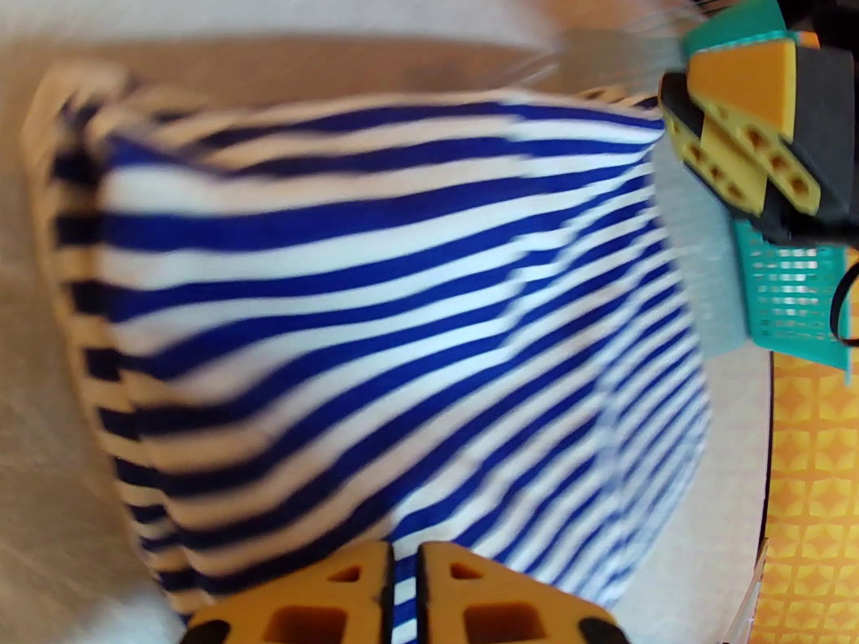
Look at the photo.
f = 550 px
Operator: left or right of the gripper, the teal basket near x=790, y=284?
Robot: Pretty sure it's right.
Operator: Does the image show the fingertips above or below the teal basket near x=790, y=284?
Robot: In the image, the fingertips are below the teal basket near x=790, y=284.
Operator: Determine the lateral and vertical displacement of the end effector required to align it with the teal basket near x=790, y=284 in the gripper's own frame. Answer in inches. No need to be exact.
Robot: Move 13in right and 3in down.
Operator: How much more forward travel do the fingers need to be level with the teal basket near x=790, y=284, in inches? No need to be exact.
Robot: Estimated 9in.
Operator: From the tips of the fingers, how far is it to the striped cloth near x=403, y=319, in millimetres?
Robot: 47mm from the fingertips.
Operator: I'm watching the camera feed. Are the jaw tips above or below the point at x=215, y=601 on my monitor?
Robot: In the 2D image, the jaw tips are above the point at x=215, y=601.
